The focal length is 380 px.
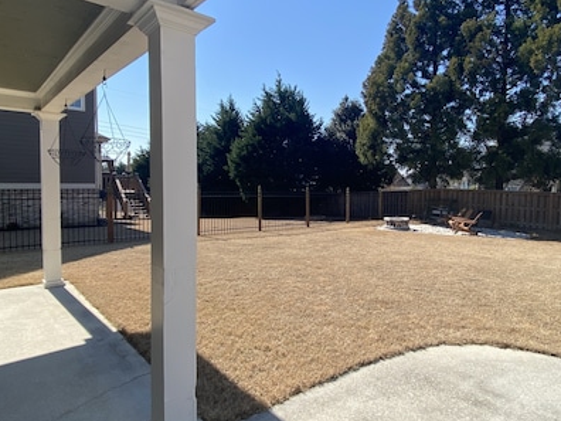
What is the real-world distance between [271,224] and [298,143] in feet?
20.2

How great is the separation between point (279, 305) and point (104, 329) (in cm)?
187

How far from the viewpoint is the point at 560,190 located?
12.4 meters

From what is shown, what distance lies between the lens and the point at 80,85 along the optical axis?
4.13m

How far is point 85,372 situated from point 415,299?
12.0 feet

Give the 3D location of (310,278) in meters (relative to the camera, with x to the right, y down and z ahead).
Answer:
(0.51, 1.08, 5.94)

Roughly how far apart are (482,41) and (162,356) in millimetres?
16054

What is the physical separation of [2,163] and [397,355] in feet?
45.2

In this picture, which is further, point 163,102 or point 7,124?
point 7,124

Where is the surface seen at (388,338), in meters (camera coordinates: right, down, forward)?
(1.05, 1.22, 3.54)

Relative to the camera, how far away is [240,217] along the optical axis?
18.7 metres

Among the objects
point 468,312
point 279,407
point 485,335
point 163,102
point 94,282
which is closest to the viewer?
point 163,102

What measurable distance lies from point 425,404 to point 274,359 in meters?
1.24

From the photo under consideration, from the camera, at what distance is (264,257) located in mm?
7863

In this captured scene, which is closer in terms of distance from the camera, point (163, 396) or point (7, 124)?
point (163, 396)

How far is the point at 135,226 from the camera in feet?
45.9

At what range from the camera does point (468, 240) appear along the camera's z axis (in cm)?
1047

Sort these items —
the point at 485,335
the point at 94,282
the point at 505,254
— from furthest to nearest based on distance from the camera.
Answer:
the point at 505,254
the point at 94,282
the point at 485,335

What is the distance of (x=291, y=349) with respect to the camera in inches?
131

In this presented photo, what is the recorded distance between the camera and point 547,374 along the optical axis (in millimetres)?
2818

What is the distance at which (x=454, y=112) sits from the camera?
14.7 m

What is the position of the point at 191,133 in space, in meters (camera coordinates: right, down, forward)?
(-0.48, -0.42, 2.12)

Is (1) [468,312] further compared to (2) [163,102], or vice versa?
(1) [468,312]
